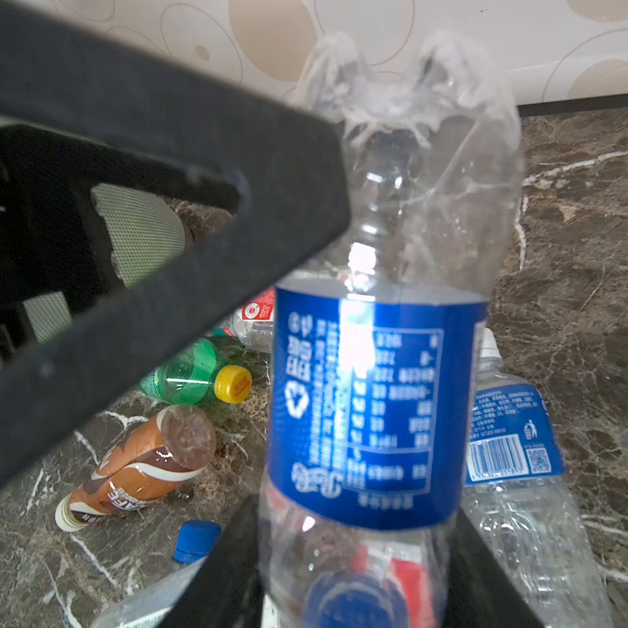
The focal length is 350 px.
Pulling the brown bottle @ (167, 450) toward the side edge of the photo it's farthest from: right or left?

right

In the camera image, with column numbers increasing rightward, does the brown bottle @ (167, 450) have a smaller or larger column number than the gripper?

smaller

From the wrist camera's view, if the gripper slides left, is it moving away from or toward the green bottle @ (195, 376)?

toward

